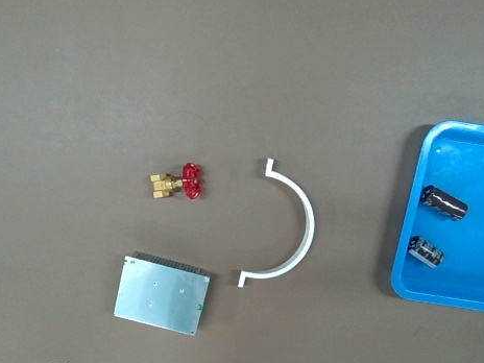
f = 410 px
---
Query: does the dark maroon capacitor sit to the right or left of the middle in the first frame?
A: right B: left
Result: A
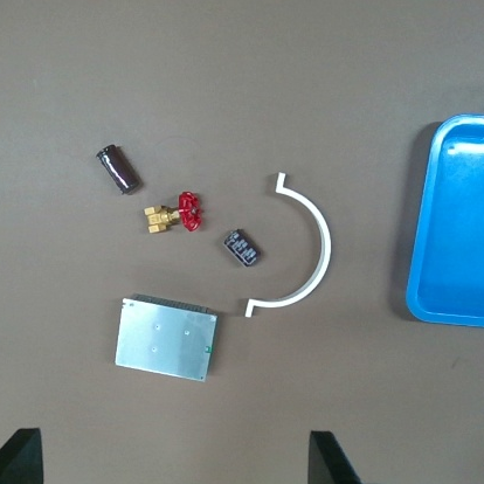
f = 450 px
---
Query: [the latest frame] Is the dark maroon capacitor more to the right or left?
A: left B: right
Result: A
